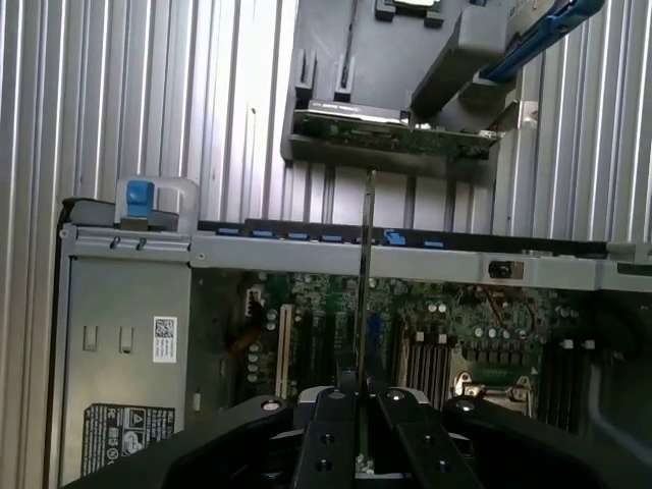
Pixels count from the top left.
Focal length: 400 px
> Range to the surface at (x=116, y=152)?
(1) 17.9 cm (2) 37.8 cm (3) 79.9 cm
2
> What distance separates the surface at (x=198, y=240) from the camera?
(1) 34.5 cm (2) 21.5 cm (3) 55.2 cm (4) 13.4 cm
2
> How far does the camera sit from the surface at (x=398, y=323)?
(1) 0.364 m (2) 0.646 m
1
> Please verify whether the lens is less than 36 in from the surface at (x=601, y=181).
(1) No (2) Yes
2
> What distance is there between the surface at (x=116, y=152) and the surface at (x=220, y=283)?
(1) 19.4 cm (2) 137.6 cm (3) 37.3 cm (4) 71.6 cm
1
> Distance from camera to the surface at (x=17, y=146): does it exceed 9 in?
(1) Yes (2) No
1
